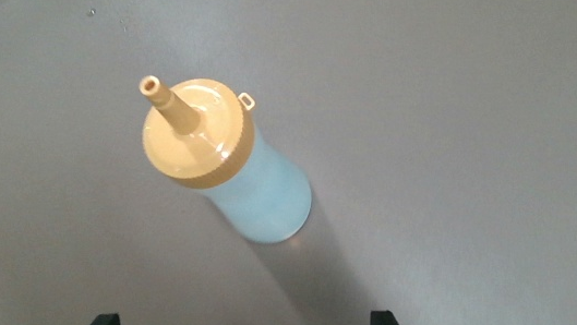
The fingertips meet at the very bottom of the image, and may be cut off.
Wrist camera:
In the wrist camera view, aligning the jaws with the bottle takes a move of 8 mm left and 52 mm up.
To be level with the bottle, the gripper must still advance 50 mm.
